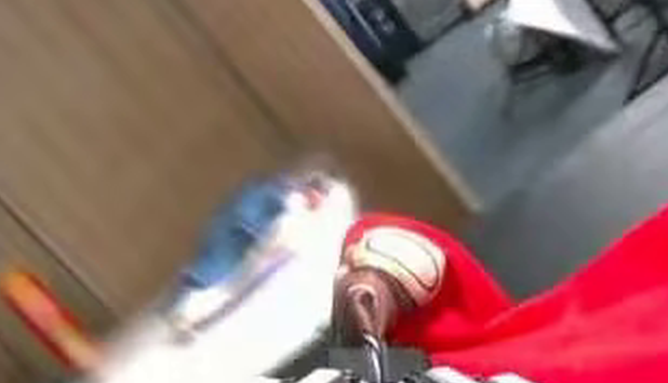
The spot at (115, 169) is how far from the camera?
approx. 138 cm

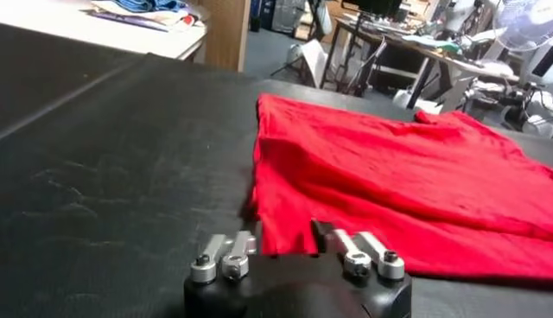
The spot at (298, 65) is how far from the camera?
approx. 364 cm

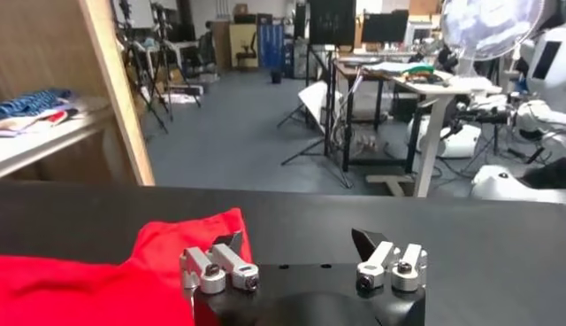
The spot at (38, 150) is how far from the camera?
approx. 78 cm

